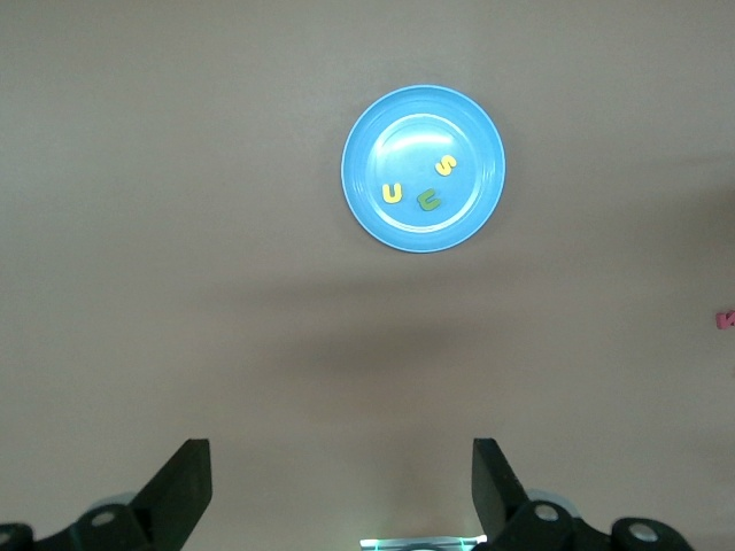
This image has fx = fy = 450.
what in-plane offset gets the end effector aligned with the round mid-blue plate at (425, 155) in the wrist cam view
right by 7.7 cm, up by 18.2 cm
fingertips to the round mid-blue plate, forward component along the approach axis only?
40.4 cm
